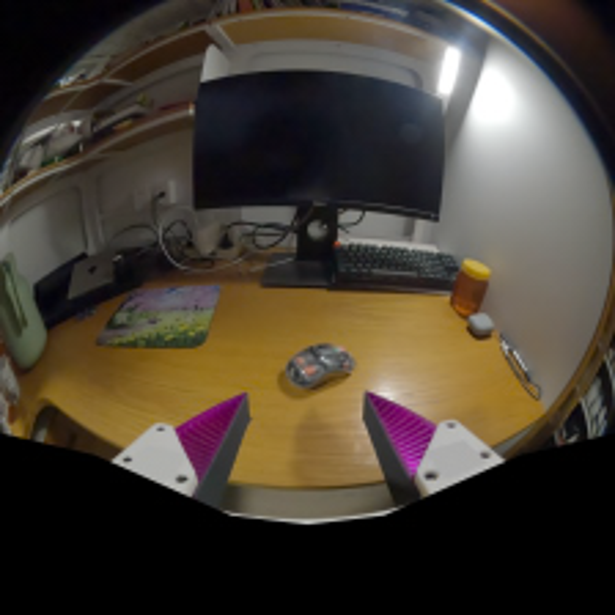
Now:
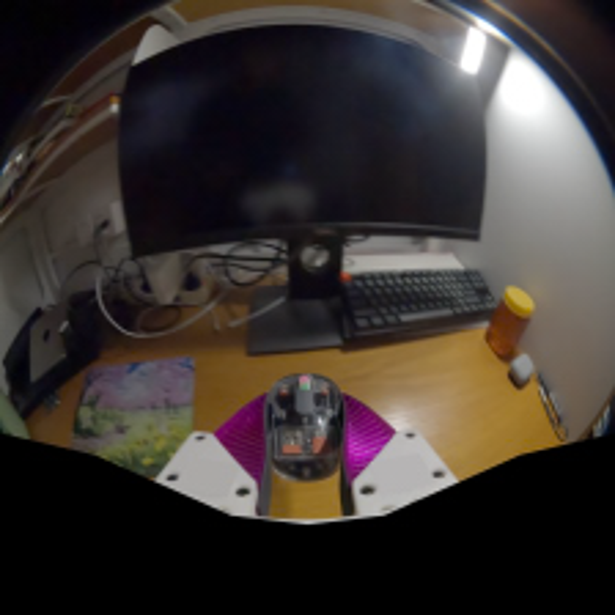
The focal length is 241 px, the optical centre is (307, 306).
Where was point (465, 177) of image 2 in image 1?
[423, 173]
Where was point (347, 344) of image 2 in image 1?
[332, 286]
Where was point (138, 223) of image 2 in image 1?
[202, 187]
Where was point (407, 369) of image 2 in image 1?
[374, 306]
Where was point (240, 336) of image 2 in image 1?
[257, 276]
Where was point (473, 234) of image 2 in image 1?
[434, 217]
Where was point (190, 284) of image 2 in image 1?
[225, 244]
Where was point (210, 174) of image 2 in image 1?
[253, 163]
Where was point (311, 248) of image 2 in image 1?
[315, 223]
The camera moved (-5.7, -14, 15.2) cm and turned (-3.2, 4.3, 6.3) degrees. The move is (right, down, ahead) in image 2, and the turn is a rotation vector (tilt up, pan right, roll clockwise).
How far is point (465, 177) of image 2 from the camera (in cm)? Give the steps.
Same point in image 1: (423, 173)
Lens distortion: too large to triangulate
Depth by eye: about 27.0 cm
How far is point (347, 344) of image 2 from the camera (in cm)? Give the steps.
Same point in image 1: (332, 286)
Lens distortion: small
Without the rotation = (332, 286) rotated by (3.2, -4.3, -6.3) degrees = (311, 271)
Disparity in y = 271 - 344 = -73 px
Pixels from centre = 271 - 306 = -35 px
Depth = (focal length * move down - pixels from centre * move ahead) / disparity = (241 * (-14) - (-35) * 15.2) / (-73) = (-3374 - (-532)) / (-73) = -2842 / (-73) = 38.9 cm
